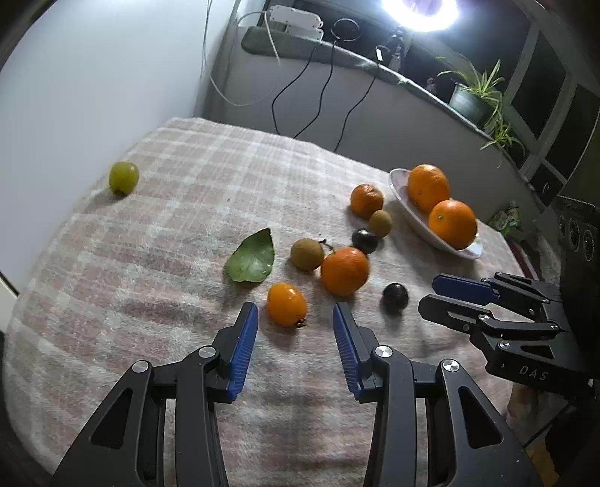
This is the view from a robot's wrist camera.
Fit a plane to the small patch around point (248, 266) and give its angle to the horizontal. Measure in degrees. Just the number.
6

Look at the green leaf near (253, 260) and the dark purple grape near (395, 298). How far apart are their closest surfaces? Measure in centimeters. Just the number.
9.2

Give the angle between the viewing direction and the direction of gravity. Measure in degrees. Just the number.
46

